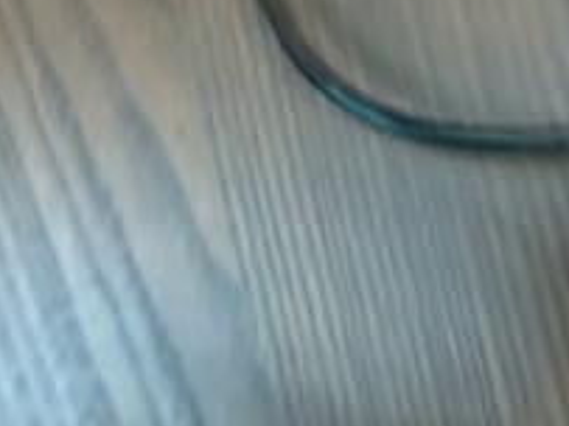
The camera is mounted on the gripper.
[request] Estimate depth: pixel (281, 287). Report lengths in cm.
[reply] Pixel (281, 287) appears at a camera distance of 20.6 cm.
[request] Give the 3D distance separating pixel (491, 51) and pixel (489, 396). Report lengths in cm.
[reply] A straight line from pixel (491, 51) to pixel (489, 396) would be 7.1 cm long.
[request] Which of these two is further from the camera: pixel (489, 396), pixel (82, 82)?
[reply] Of pixel (489, 396) and pixel (82, 82), the one farther from the camera is pixel (82, 82).
[request] Out of pixel (105, 113) and pixel (559, 239), which one is the farther away?
[reply] Of pixel (105, 113) and pixel (559, 239), the one with the larger depth is pixel (105, 113).
[request] How far does pixel (323, 200) lie from the point of view of this shot, in cm?
[reply] In this image, the depth of pixel (323, 200) is roughly 20.4 cm.
[request] Please report the distance between the lens and pixel (491, 51). Report lengths in cm.
[reply] The estimated depth of pixel (491, 51) from the camera is 19.4 cm.
